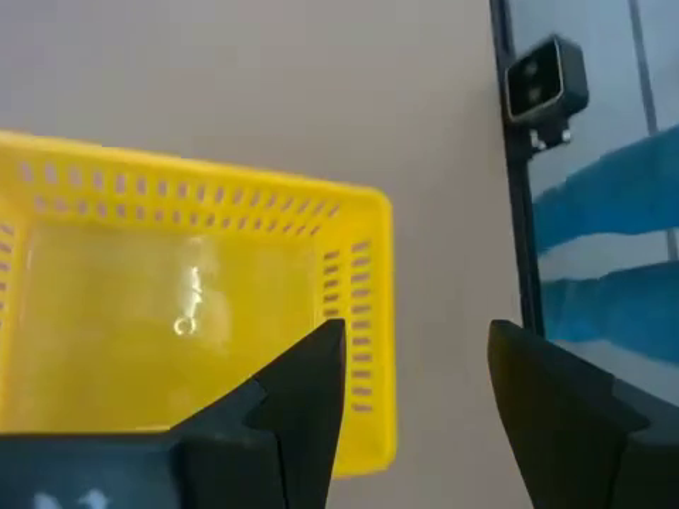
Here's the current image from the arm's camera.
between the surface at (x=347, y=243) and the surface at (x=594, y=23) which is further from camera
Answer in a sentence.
Out of the surface at (x=347, y=243) and the surface at (x=594, y=23), the one further from the camera is the surface at (x=594, y=23).
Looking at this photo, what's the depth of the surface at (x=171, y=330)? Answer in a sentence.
The surface at (x=171, y=330) lies at roughly 20.9 cm from the camera.
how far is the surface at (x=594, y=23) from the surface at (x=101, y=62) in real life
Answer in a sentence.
The surface at (x=101, y=62) and the surface at (x=594, y=23) sit about 208.0 cm from each other.
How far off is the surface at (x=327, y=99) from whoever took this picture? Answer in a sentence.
From the viewpoint of this photo, the surface at (x=327, y=99) is 26.2 cm away.
